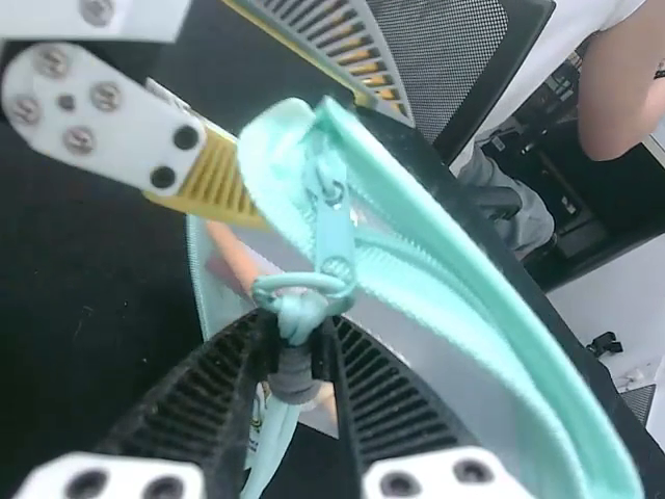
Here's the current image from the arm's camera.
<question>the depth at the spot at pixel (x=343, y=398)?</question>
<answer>9.5 cm</answer>
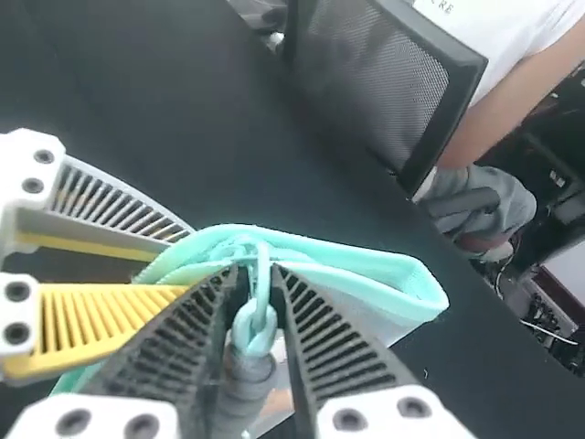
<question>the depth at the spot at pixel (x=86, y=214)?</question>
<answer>14.9 cm</answer>
